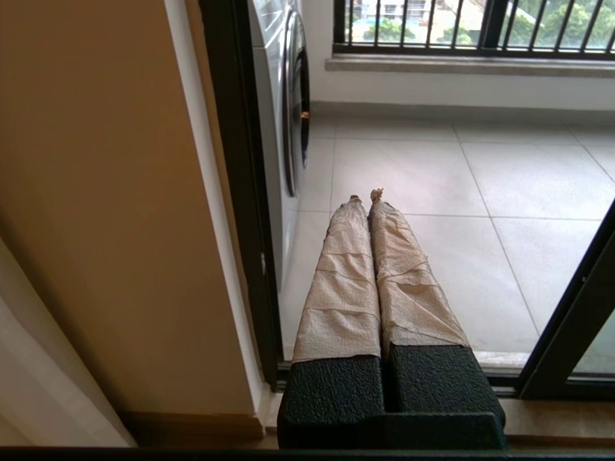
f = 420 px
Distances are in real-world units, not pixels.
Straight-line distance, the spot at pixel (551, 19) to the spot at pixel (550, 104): 0.39 m.
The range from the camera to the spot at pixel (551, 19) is 1.86 m.
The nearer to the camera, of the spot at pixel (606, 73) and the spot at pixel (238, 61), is the spot at pixel (238, 61).
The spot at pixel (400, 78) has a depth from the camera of 2.00 m.
